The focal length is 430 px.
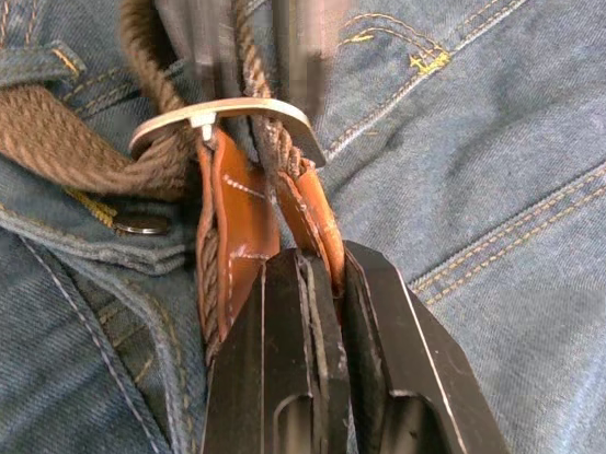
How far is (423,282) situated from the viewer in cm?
14.0

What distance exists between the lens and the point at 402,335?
0.064 m

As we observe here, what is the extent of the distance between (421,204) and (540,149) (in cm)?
5.9

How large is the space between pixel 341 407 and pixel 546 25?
205 mm

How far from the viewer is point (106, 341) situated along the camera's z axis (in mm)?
104

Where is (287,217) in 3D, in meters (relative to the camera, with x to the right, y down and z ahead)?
(-0.003, -0.002, 0.094)

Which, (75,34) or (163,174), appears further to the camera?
(75,34)

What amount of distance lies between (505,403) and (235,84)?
12.2 cm

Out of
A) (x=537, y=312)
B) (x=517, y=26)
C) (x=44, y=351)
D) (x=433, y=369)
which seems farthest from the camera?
(x=517, y=26)

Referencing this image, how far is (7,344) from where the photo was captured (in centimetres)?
9.8

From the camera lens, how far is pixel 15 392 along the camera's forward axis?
0.307ft

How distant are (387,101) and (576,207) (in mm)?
82

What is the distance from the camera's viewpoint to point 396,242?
144 millimetres

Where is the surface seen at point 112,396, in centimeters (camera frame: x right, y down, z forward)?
(-4.5, 4.0, 9.9)

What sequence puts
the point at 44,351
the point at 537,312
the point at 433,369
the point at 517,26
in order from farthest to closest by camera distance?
the point at 517,26 → the point at 537,312 → the point at 44,351 → the point at 433,369

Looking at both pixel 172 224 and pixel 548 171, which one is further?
pixel 548 171

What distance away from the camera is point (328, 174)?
0.493 ft

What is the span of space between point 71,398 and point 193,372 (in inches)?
1.25

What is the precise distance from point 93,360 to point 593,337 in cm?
15.5

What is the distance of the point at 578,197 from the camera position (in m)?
0.164

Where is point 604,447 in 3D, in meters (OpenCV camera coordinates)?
(0.093, 0.068, 0.132)

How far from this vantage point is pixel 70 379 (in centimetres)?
9.8

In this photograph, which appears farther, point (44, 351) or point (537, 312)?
point (537, 312)
